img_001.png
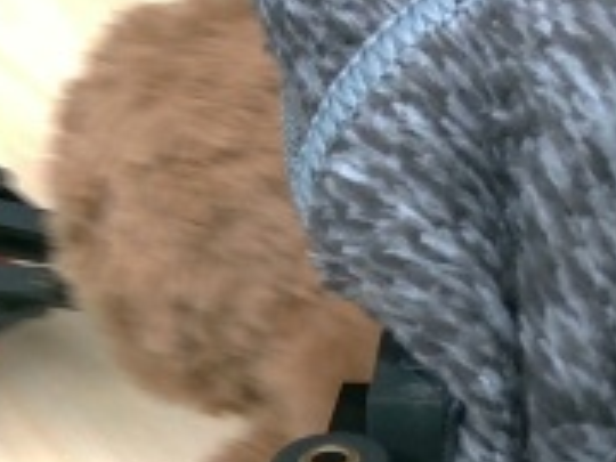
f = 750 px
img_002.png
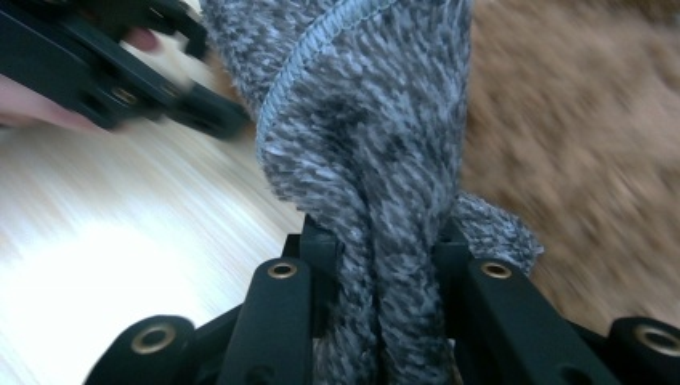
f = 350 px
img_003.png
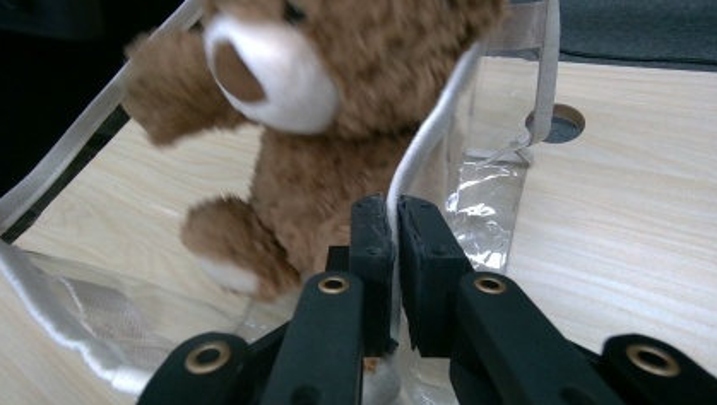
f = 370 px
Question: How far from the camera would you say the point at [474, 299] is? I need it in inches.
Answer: 2.7

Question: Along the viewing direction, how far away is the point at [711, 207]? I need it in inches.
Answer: 10.4

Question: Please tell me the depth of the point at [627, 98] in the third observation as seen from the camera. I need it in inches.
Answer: 13.1

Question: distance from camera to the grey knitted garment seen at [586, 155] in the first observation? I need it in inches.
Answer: 2.7

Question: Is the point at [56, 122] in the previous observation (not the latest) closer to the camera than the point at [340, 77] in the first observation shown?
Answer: No.

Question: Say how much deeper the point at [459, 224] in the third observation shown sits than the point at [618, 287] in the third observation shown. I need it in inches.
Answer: 2.2

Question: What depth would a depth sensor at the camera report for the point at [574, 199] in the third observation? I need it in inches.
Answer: 11.6

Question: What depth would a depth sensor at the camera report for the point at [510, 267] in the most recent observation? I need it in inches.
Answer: 11.1

